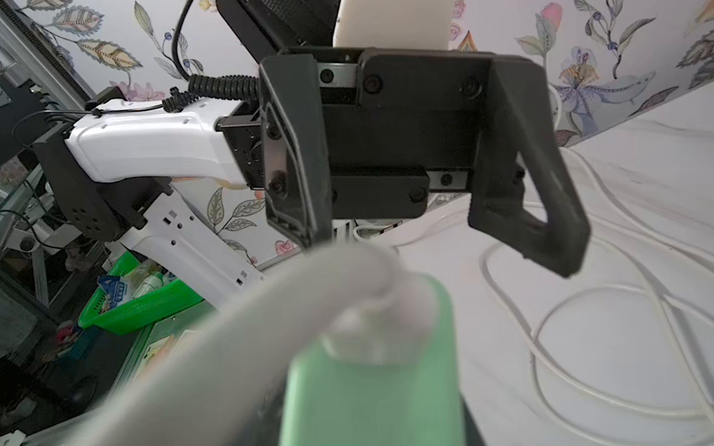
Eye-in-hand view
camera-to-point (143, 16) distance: 622 mm
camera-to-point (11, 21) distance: 609 mm
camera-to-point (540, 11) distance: 616 mm
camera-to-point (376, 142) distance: 165 mm
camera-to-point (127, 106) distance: 381 mm
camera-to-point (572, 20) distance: 623 mm
